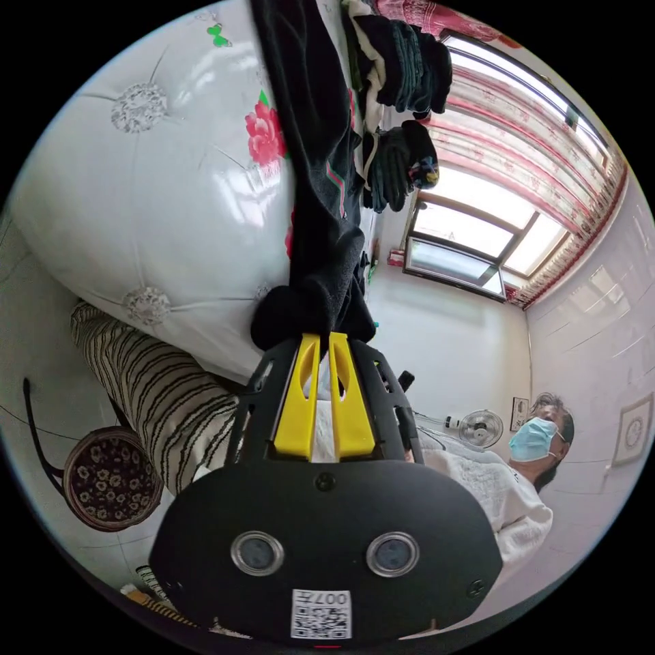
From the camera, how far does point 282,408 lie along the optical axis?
7.4 cm

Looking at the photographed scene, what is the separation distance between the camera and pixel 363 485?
45 millimetres

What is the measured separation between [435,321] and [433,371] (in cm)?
61.4

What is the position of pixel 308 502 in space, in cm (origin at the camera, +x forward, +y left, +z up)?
(4.0, 0.6, -4.6)

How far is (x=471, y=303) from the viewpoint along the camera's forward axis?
2136 mm

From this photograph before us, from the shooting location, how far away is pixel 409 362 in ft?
6.839

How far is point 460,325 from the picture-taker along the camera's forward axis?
2.095 m

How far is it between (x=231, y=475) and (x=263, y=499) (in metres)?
0.013

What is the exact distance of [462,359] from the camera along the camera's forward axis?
200.4 cm

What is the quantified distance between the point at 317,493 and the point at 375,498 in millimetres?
16

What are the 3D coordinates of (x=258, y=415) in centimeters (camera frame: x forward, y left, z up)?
(6.9, 2.9, -3.3)

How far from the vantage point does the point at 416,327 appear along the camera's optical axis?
2.163 metres

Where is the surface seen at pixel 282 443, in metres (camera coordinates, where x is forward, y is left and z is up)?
(0.062, 0.017, -0.039)

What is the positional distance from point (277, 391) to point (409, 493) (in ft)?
0.208

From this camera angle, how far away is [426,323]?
2.155m

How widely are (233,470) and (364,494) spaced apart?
4.0cm

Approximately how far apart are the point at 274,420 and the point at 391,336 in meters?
2.242

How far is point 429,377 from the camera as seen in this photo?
201.1 cm
